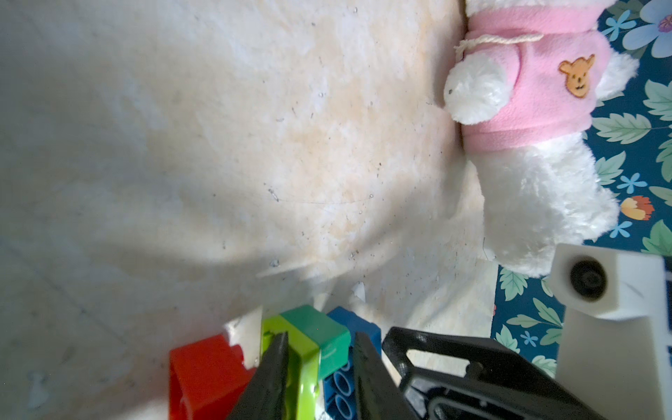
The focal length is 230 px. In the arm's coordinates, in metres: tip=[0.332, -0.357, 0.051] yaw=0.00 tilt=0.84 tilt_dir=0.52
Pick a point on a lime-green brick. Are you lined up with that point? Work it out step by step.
Lime-green brick: pixel (308, 358)
Where the gripper would land if lowered vertically: (322, 342)
Gap right in the picture ≈ -0.008 m
Gap up in the picture ≈ -0.003 m
Picture right, in the arm's axes = (cos(yaw), sin(yaw)) = (cos(0.00), sin(0.00)) = (1.000, 0.000)
Picture up, in the arm's axes = (-sin(yaw), cos(yaw)) = (0.000, 1.000)
Move = gap right × picture right + gap up × picture up = -0.008 × (1.000, 0.000) + (-0.003) × (0.000, 1.000) = (-0.008, -0.003) m
Target = tip + move = (0.332, -0.357) + (-0.008, -0.003) = (0.324, -0.360) m
Length of the move = √((-0.008)² + (-0.003)²) = 0.009 m
Lined up (within 0.02 m)? 0.009 < 0.02, so yes
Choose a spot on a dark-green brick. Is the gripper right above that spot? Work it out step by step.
Dark-green brick: pixel (319, 329)
Where the gripper would land if lowered vertically: (322, 342)
Gap right in the picture ≈ 0.006 m
Gap up in the picture ≈ -0.001 m
Picture right, in the arm's axes = (cos(yaw), sin(yaw)) = (cos(0.00), sin(0.00)) = (1.000, 0.000)
Picture up, in the arm's axes = (-sin(yaw), cos(yaw)) = (0.000, 1.000)
Move = gap right × picture right + gap up × picture up = 0.006 × (1.000, 0.000) + (-0.001) × (0.000, 1.000) = (0.006, -0.001) m
Target = tip + move = (0.332, -0.357) + (0.006, -0.001) = (0.338, -0.358) m
Length of the move = √(0.006² + (-0.001)²) = 0.006 m
Lined up (within 0.02 m)? 0.006 < 0.02, so yes
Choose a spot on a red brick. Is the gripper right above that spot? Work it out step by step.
Red brick: pixel (203, 370)
Where the gripper would land if lowered vertically: (322, 342)
Gap right in the picture ≈ -0.040 m
Gap up in the picture ≈ 0.000 m
Picture right, in the arm's axes = (cos(yaw), sin(yaw)) = (cos(0.00), sin(0.00)) = (1.000, 0.000)
Picture up, in the arm's axes = (-sin(yaw), cos(yaw)) = (0.000, 1.000)
Move = gap right × picture right + gap up × picture up = -0.040 × (1.000, 0.000) + 0.000 × (0.000, 1.000) = (-0.040, 0.000) m
Target = tip + move = (0.332, -0.357) + (-0.040, 0.000) = (0.292, -0.357) m
Length of the move = √((-0.040)² + 0.000²) = 0.040 m
Lined up (within 0.02 m)? 0.040 ≥ 0.02, so no
